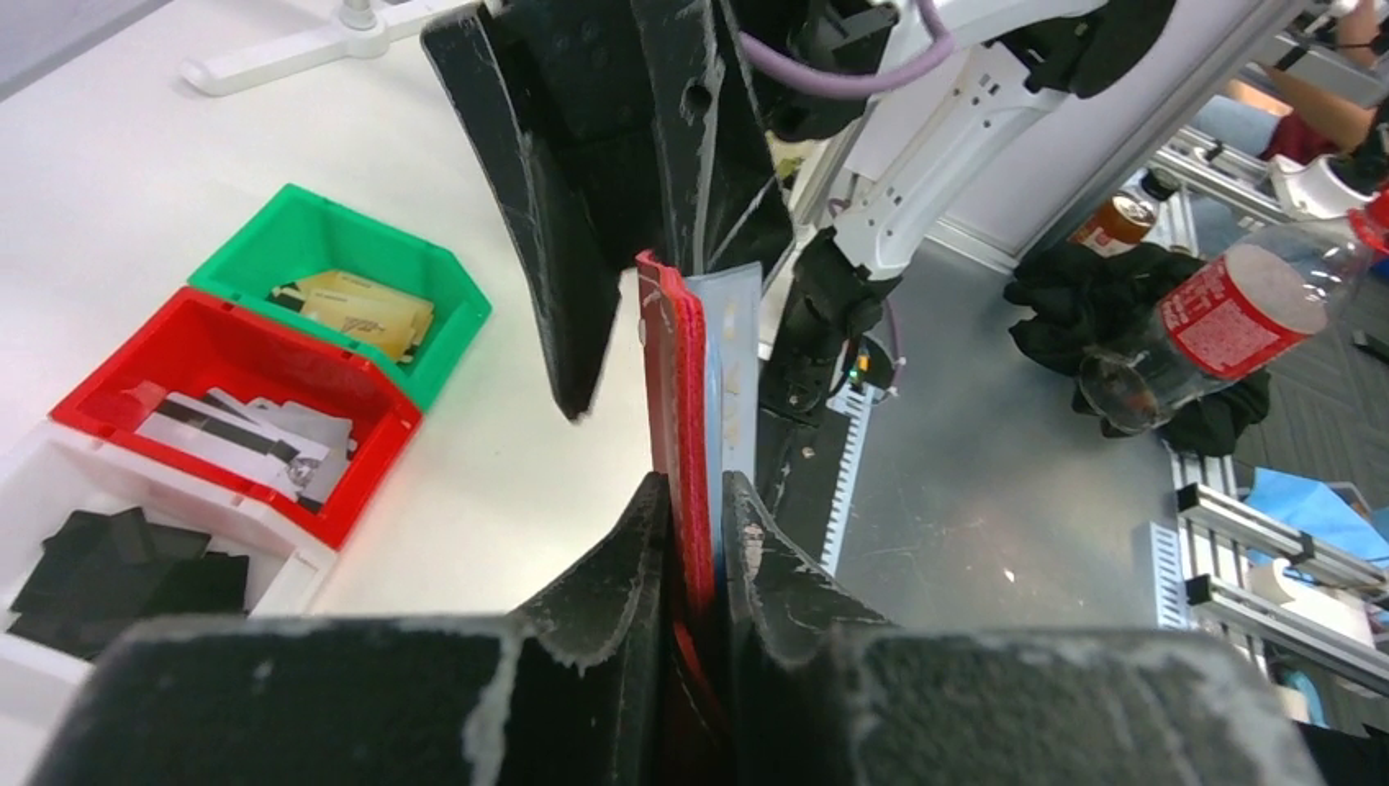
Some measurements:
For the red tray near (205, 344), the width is 12 cm.
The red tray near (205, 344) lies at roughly 52 cm from the camera.
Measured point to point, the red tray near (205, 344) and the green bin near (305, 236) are 12 cm apart.
